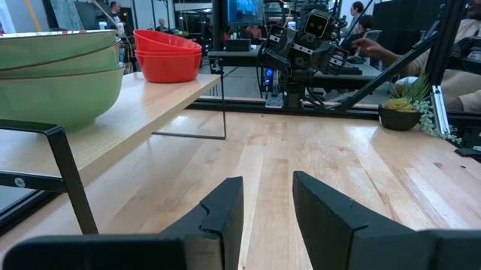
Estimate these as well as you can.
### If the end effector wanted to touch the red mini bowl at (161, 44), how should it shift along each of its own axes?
14.1 centimetres to the left; 6.3 centimetres up; 31.8 centimetres forward.

